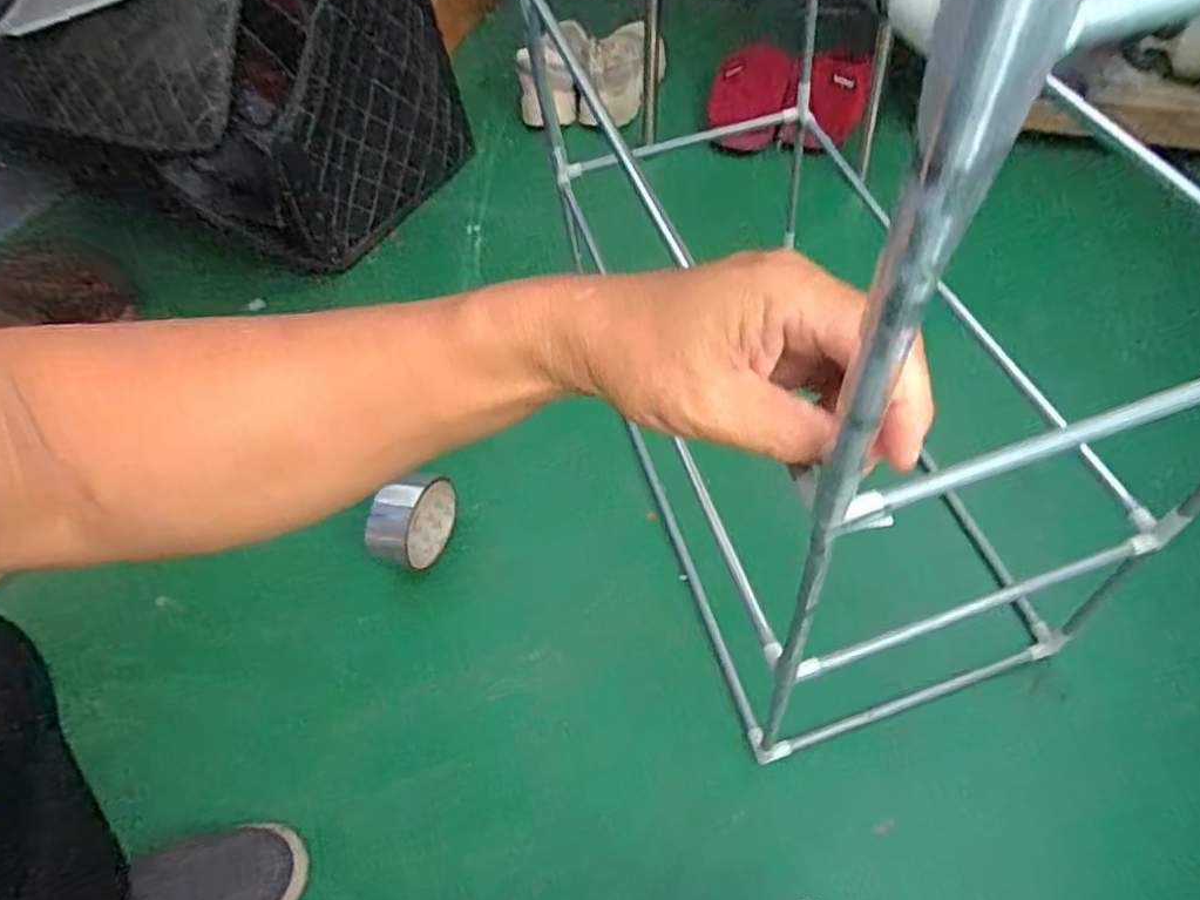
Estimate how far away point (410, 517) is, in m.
0.664
